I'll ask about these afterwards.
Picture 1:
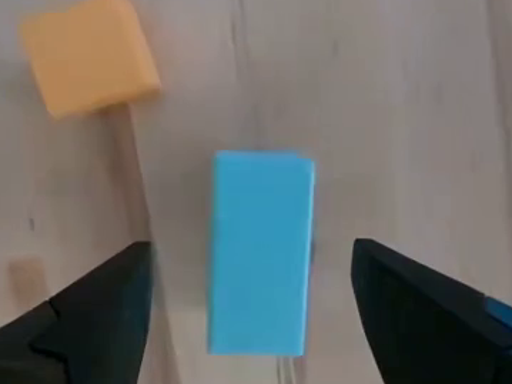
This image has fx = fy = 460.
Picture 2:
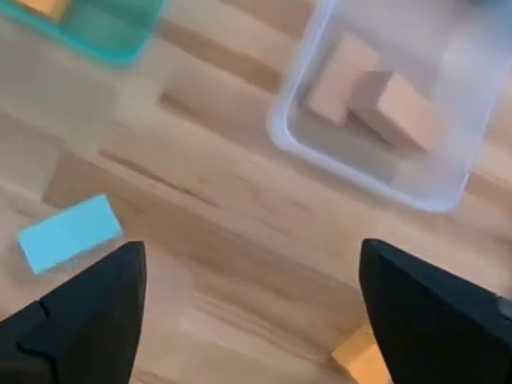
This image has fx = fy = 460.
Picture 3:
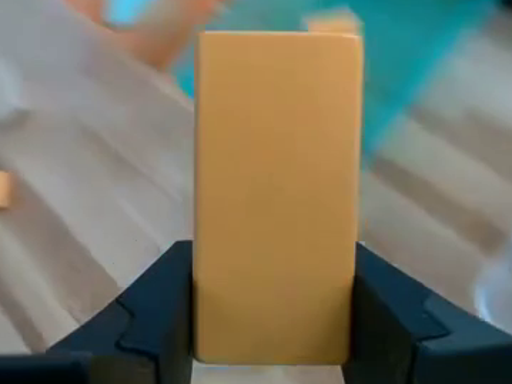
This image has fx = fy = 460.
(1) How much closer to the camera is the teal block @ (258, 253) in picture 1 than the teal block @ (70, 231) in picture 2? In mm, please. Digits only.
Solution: 164
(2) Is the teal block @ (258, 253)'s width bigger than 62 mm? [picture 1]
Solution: no
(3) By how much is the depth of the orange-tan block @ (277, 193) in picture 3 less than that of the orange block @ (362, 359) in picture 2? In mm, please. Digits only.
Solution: 234
